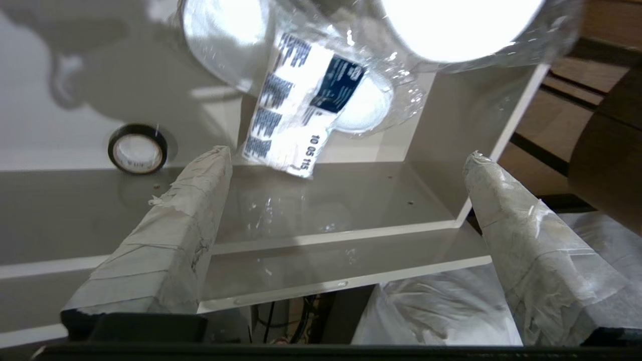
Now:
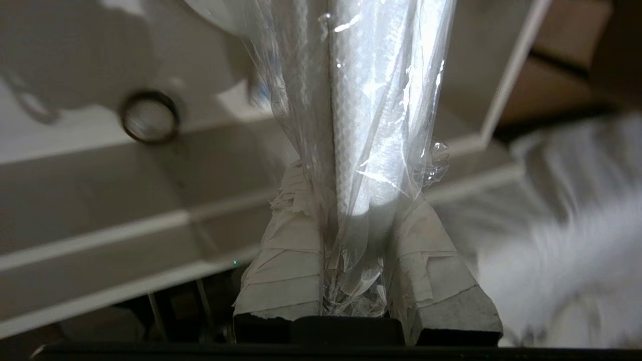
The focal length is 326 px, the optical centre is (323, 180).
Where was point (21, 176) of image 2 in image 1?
out of view
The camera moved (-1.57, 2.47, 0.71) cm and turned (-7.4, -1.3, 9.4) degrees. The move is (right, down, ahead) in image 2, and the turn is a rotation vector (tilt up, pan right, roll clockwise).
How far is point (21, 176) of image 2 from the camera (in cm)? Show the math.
In image 1: out of view, so can't triangulate
Estimated depth ≈ 36.2 cm
